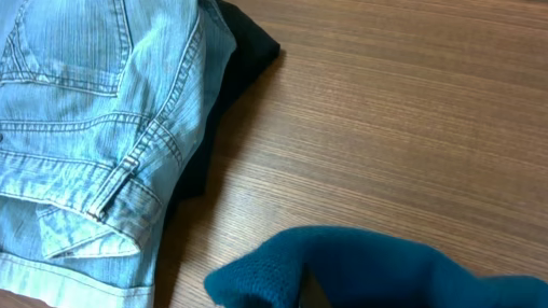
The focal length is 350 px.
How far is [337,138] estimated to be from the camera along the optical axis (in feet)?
1.088

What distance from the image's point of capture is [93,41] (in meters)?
0.303

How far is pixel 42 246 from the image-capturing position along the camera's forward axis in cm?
31.5

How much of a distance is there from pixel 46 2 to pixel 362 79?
0.293 m

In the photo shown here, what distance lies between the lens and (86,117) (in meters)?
0.309

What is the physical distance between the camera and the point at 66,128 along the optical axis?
12.20 inches

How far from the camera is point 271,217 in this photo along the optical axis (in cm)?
32.0

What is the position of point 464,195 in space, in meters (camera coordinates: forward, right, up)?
(0.288, 0.162, -0.035)

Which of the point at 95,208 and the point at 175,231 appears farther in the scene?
the point at 175,231

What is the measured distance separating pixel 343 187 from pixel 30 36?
0.303 meters

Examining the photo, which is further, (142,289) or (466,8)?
(466,8)

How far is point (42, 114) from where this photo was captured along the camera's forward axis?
1.022 feet

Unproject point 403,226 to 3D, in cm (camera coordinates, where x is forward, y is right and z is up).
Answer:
(29.1, 11.0, -6.2)

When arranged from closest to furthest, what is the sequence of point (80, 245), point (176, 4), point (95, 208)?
point (95, 208)
point (176, 4)
point (80, 245)

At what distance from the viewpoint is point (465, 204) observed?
28.6 cm

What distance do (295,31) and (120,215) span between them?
25.8 cm

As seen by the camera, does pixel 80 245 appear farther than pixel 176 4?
Yes

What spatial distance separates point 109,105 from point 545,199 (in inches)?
14.49

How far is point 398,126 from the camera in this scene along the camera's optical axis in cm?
32.2

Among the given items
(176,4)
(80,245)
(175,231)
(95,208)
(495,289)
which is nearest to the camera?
(495,289)

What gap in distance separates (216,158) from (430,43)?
244 mm

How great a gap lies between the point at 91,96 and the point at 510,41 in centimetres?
39.2

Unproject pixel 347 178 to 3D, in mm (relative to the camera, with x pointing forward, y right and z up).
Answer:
(316, 68, -22)
